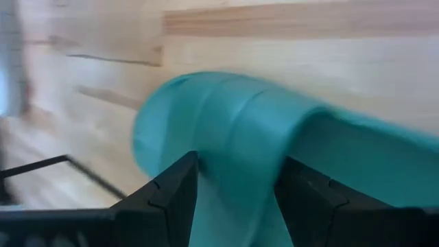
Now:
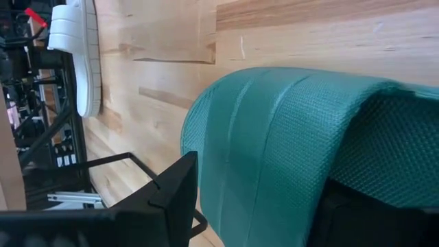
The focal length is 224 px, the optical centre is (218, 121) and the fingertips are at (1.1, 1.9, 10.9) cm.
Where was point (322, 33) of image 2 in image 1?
[263, 48]
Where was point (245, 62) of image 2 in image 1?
[192, 66]
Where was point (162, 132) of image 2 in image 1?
[105, 132]
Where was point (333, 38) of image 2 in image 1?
[272, 53]
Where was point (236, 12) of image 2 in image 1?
[185, 19]
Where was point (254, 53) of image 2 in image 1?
[201, 60]
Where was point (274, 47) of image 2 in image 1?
[219, 56]
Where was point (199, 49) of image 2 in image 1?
[145, 51]
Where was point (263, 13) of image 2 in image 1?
[210, 24]
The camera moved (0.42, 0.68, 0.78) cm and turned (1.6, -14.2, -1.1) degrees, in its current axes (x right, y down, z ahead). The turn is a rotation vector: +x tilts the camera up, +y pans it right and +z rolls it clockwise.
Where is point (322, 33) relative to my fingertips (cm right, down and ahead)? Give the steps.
Same point in image 1: (263, 48)
Lens distortion: small
With the camera's turn undone = (263, 48) rotated by (-1.6, 14.2, 1.1) degrees = (326, 50)
Parallax in y = 50 - 33 = 17 px
Pixels from centre = 50 - 121 = -71 px
Depth = (focal length · move down - pixels from centre · move ahead) / parallax = (224 · 0.68 - (-71) · 0.78) / 17 = (152.32 - (-55.38)) / 17 = 207.7 / 17 = 12.2 cm
Right of the camera = (x - centre x) · depth / focal length = (322 - 218) · 12.2 / 224 = 5.7 cm
Down from the camera = (y - centre y) · depth / focal length = (33 - 121) · 12.2 / 224 = -4.8 cm
From the fingertips = (right, down, depth) - fingertips = (5.7, -4.8, 12.2) - (1.1, 1.9, 10.9) = (4.6, -6.7, 1.3) cm
Between the fingers? no
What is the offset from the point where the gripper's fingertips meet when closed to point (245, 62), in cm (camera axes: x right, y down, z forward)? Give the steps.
Same point in image 1: (192, 66)
Lens distortion: small, but the point shifts too little to triangulate reliably
Estimated depth ≈ 15.7 cm
Right of the camera = (x - centre x) · depth / focal length = (245 - 218) · 15.7 / 224 = 1.9 cm
Down from the camera = (y - centre y) · depth / focal length = (62 - 121) · 15.7 / 224 = -4.1 cm
From the fingertips = (right, down, depth) - fingertips = (1.9, -4.1, 15.7) - (1.1, 1.9, 10.9) = (0.8, -6.0, 4.8) cm
Between the fingers? no
